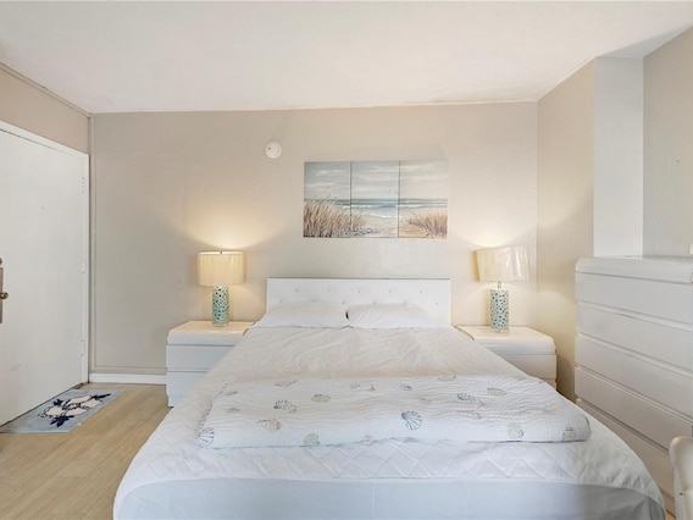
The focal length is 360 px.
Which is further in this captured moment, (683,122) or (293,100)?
(293,100)

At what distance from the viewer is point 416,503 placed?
3.46 feet

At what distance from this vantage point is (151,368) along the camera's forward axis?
3.20 m

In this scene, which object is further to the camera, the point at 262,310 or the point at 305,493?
the point at 262,310

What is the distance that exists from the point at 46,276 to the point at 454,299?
337 centimetres

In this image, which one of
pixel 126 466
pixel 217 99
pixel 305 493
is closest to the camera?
pixel 305 493

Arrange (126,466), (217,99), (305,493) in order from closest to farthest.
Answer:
1. (305,493)
2. (126,466)
3. (217,99)

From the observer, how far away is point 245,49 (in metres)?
2.22

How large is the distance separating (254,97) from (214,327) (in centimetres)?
193

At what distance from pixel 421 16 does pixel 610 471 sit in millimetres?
2134

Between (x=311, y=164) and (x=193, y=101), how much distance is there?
113cm

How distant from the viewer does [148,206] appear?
10.5 feet

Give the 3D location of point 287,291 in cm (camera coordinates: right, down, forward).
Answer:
(-52, 27, 312)

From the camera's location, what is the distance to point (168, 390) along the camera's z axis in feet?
9.02

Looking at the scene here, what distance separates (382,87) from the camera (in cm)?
276

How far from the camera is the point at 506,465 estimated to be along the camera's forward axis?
1.10m

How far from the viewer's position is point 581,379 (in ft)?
7.90

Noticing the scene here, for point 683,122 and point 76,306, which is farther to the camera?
point 76,306

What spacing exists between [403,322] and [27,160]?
3.04 m

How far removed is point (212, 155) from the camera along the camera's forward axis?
321 centimetres

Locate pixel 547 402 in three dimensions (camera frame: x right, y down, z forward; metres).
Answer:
(0.72, 0.52, 1.34)

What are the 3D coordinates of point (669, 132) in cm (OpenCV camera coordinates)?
(195, -77, 227)

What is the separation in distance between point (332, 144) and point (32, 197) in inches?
93.7
